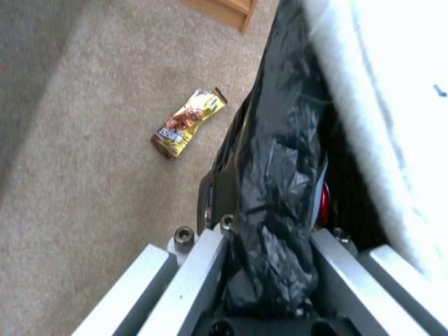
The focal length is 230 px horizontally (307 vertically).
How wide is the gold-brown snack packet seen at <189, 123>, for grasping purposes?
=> 63mm
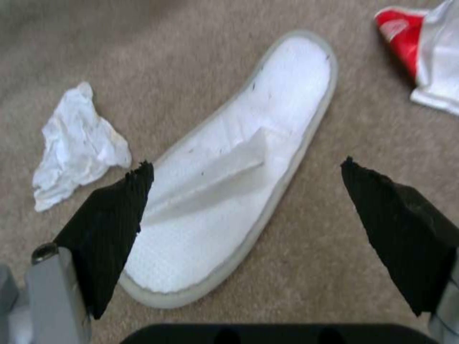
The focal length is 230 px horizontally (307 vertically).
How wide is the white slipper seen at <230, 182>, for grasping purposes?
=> 106mm
